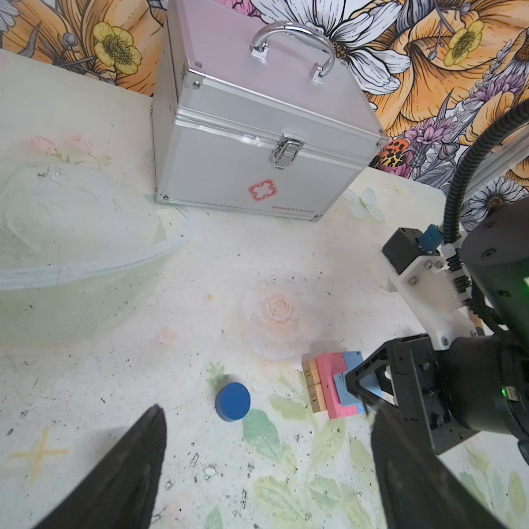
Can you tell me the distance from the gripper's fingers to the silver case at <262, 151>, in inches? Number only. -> 11.2
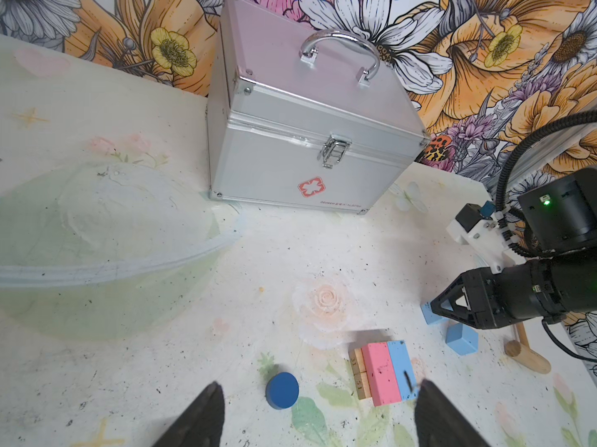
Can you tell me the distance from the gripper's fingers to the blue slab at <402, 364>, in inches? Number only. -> 10.7
